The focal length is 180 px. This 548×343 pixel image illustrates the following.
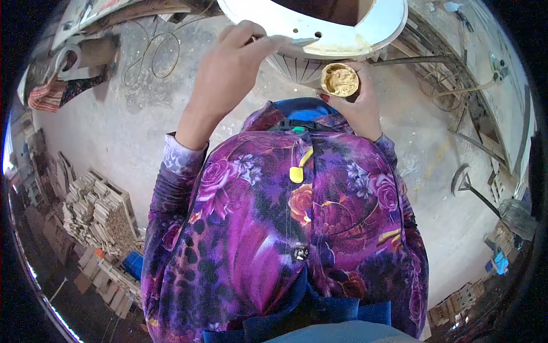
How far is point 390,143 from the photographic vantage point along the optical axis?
24.3 cm

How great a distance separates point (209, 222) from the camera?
153 mm

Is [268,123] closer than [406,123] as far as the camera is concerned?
Yes

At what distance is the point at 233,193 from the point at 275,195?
3.9 cm

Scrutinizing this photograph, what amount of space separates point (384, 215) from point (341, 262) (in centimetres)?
6.5

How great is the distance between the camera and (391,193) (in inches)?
6.20

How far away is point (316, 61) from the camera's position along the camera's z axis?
232 mm

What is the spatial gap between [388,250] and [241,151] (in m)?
0.188

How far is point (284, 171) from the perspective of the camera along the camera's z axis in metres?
0.166

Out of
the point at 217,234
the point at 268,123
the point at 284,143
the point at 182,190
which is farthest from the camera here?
the point at 268,123

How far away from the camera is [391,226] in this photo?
14.7 cm

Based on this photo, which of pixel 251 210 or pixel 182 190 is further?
pixel 182 190

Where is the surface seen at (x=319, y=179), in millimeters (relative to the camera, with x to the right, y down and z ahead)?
(44, 3, 163)

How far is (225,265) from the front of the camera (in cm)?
13.4

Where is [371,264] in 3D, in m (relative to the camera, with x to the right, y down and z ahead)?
(0.096, 0.085, 0.135)

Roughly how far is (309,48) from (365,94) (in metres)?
0.103

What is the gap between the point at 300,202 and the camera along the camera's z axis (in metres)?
0.152

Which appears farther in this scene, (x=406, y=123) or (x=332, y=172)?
(x=406, y=123)

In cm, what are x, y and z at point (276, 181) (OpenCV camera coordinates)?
(0.3, 0.5, 16.2)

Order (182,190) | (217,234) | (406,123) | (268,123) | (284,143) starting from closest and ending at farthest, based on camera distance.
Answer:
(217,234) → (284,143) → (182,190) → (268,123) → (406,123)

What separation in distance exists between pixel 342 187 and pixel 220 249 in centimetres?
12.5

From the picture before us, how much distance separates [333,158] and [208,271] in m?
0.159

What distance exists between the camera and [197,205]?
0.167m
